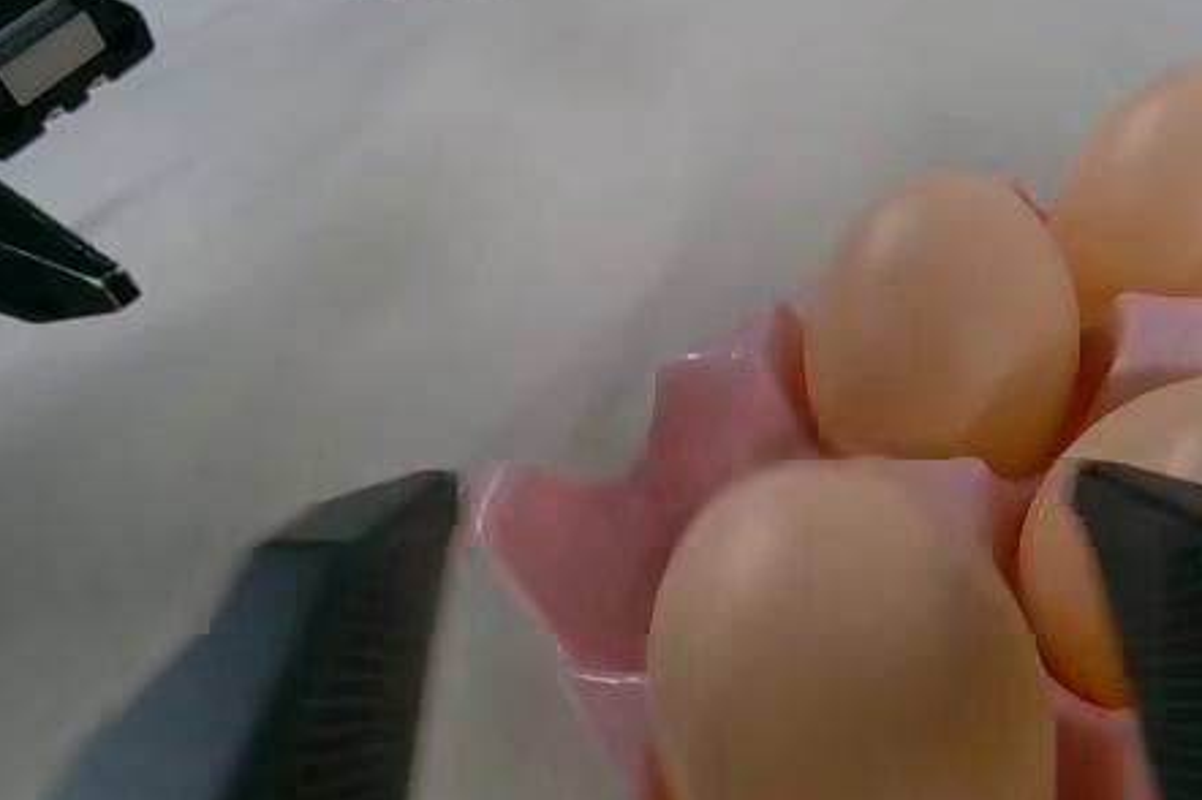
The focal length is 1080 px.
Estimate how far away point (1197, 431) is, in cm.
11.8
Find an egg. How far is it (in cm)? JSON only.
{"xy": [849, 700], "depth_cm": 9.9}
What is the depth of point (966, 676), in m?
0.101
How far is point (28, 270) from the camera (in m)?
0.132
